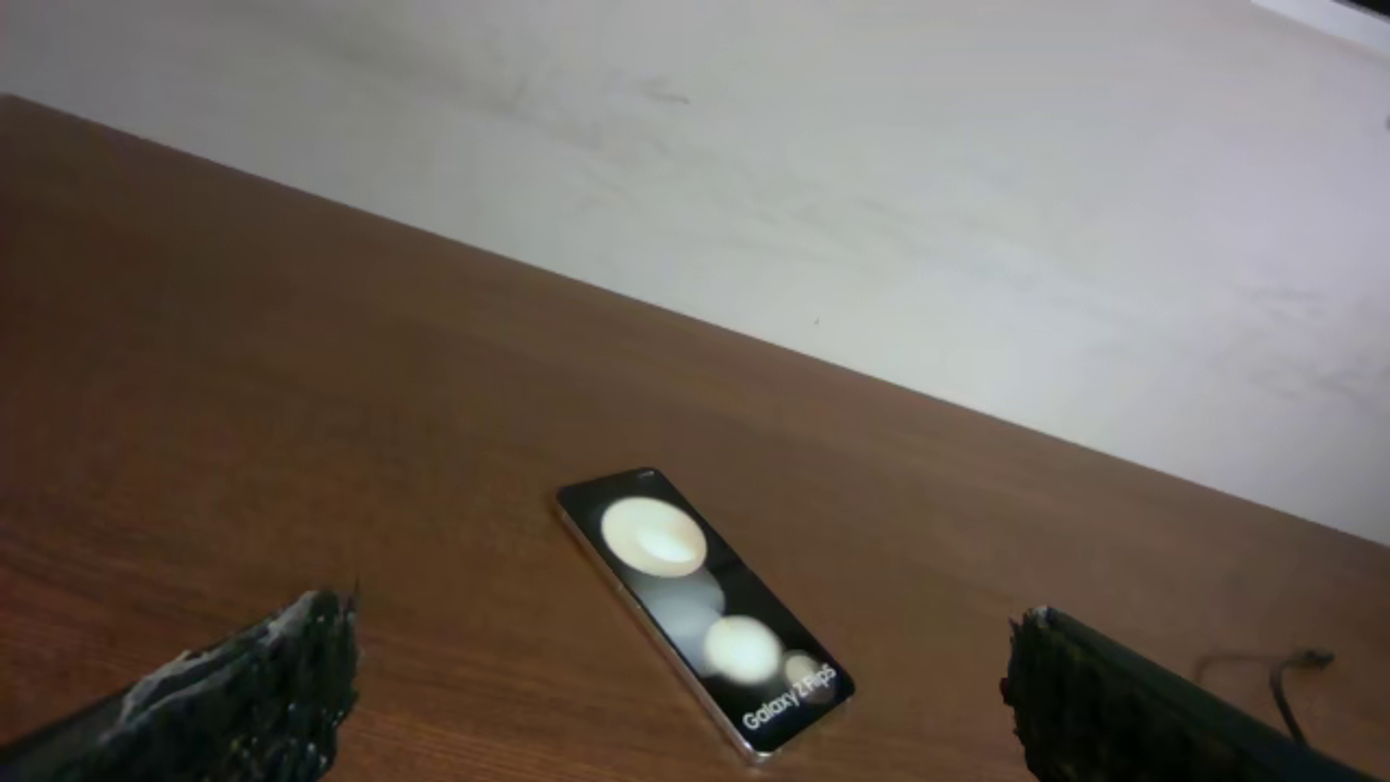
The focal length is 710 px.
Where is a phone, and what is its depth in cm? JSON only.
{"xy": [769, 683], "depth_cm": 30.8}
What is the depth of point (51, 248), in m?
0.413
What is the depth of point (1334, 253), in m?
0.573
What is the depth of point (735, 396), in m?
0.534
